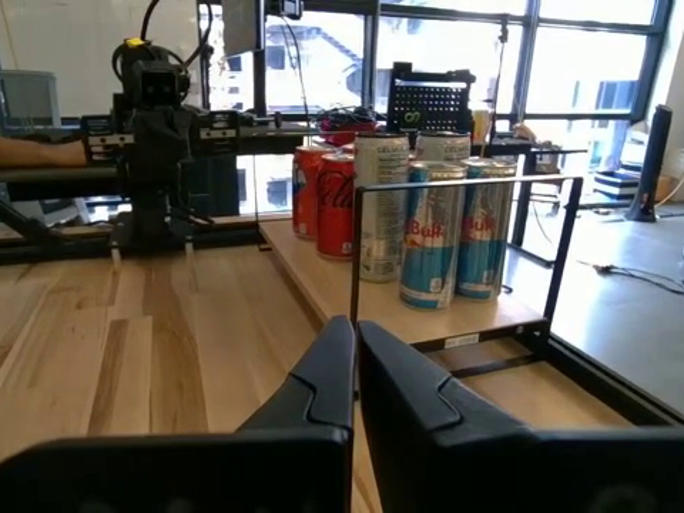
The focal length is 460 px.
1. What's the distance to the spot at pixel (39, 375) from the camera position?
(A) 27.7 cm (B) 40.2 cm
B
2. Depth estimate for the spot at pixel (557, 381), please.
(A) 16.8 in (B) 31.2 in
A
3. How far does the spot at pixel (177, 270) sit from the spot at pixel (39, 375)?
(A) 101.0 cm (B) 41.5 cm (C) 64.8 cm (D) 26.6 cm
D
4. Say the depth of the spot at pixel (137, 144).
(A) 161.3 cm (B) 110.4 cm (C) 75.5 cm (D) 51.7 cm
D
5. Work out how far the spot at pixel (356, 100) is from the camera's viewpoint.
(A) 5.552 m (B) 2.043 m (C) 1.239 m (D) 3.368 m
D
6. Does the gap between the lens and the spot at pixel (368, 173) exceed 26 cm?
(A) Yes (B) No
A
